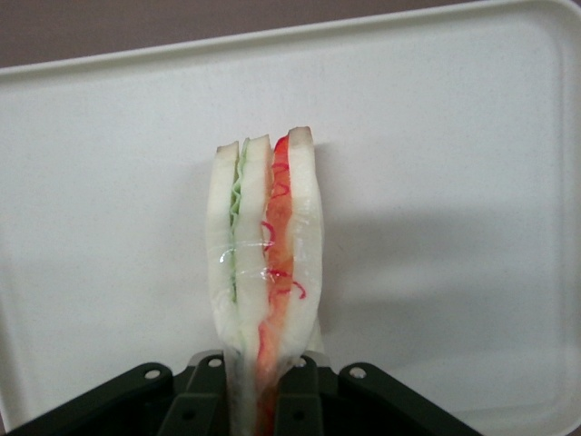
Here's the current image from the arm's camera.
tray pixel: <436, 137>
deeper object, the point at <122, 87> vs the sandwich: point at <122, 87>
